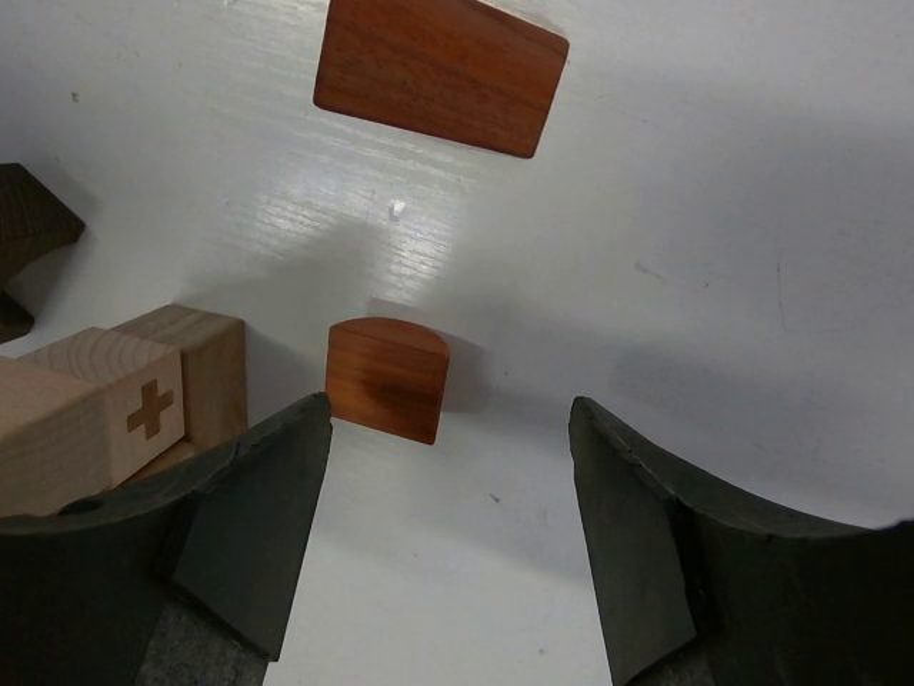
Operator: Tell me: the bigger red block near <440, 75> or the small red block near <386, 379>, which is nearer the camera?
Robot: The bigger red block, it seems.
